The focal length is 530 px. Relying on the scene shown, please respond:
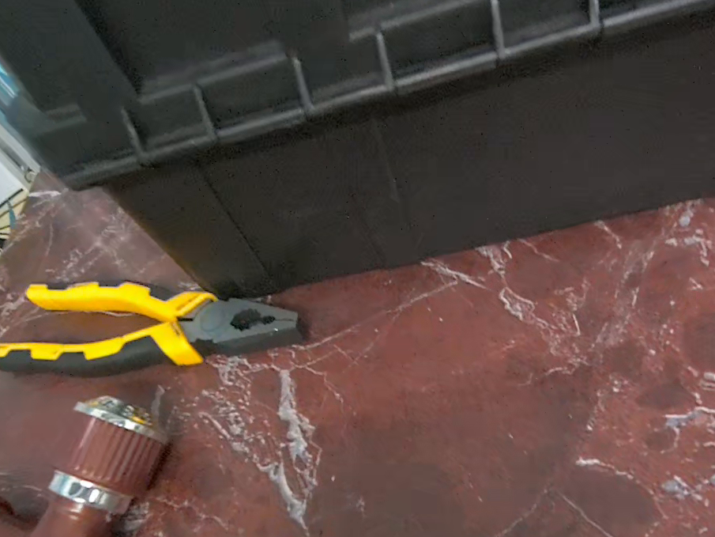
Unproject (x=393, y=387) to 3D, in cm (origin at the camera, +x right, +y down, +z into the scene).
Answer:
(1.6, 4.7, 21.6)

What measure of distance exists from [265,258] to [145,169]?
6.3cm

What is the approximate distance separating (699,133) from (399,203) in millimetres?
112

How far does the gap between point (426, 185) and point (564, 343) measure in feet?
0.26

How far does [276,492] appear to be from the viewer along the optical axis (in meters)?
0.20

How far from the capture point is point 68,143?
0.18 metres

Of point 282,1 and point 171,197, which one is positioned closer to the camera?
point 282,1

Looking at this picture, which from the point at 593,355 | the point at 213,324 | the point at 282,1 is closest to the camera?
the point at 282,1

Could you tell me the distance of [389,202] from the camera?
0.706ft

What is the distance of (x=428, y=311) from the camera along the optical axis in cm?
23.4

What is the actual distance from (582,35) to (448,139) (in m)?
0.05

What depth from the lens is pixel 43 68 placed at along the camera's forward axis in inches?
6.71

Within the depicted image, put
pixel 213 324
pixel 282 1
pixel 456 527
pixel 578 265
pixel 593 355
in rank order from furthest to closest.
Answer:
pixel 213 324, pixel 578 265, pixel 593 355, pixel 456 527, pixel 282 1

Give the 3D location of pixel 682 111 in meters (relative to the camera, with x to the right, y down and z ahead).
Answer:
(0.113, -0.050, 0.185)

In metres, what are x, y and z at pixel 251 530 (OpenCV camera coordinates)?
(-0.041, 0.095, 0.199)

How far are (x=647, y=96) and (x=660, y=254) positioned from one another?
0.218ft

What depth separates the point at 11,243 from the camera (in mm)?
372

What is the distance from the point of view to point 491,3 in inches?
5.92

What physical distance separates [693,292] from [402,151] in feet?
0.41

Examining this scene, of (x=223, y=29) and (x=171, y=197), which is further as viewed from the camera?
(x=171, y=197)

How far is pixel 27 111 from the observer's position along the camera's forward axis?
188 millimetres

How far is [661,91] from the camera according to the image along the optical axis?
0.581 feet

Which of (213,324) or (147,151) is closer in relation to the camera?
(147,151)
